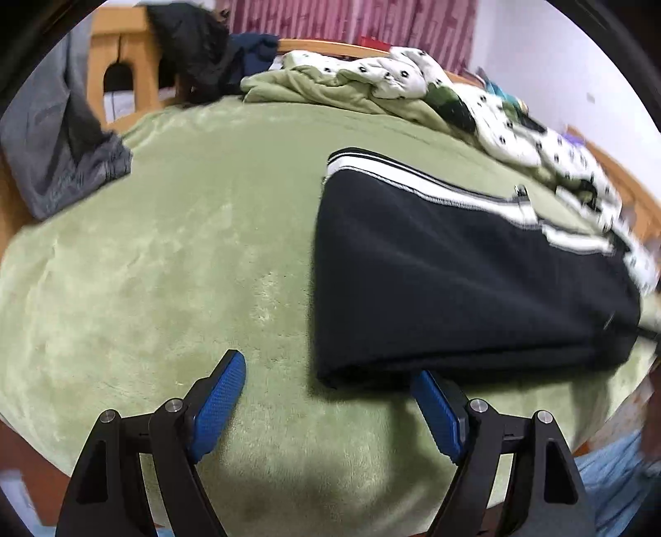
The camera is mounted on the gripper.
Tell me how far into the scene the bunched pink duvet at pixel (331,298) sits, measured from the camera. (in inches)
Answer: Not in the image.
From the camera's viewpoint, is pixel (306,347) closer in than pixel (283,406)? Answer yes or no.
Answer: No.
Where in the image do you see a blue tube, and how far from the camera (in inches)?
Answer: No blue tube visible.
